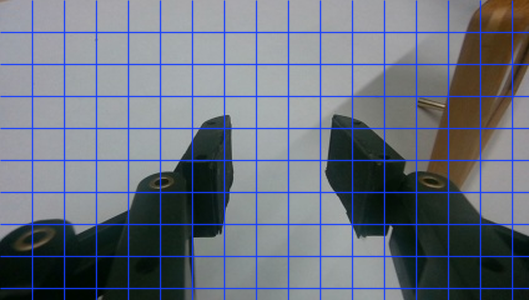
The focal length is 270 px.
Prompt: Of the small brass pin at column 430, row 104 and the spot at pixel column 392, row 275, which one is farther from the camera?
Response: The small brass pin at column 430, row 104.

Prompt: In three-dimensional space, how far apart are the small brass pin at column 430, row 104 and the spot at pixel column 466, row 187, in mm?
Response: That's roughly 86 millimetres.

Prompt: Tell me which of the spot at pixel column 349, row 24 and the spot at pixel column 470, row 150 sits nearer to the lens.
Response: The spot at pixel column 470, row 150 sits closer.

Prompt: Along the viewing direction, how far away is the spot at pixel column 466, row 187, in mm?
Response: That's 210 millimetres.

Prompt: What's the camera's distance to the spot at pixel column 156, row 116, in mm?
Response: Roughly 203 millimetres from the viewpoint.

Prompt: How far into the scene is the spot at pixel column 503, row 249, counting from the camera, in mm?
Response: It's roughly 55 millimetres from the lens.

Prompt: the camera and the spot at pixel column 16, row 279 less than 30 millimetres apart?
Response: Nope

